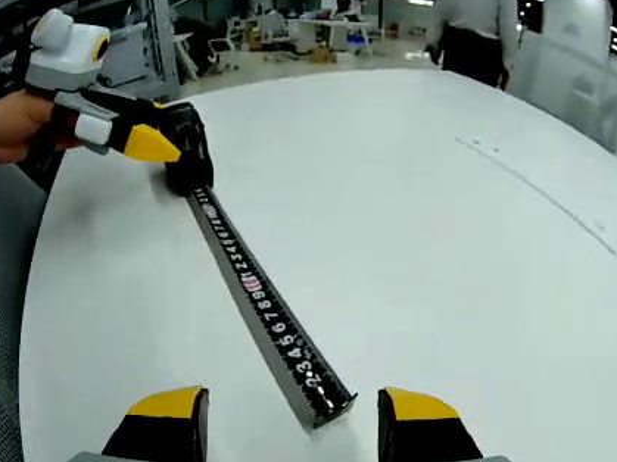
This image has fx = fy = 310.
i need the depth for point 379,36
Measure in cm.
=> 478.5
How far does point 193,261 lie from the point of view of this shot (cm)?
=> 23.3
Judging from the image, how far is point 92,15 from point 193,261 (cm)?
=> 253.7
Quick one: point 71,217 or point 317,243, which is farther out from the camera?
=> point 71,217
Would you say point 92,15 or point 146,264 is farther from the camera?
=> point 92,15
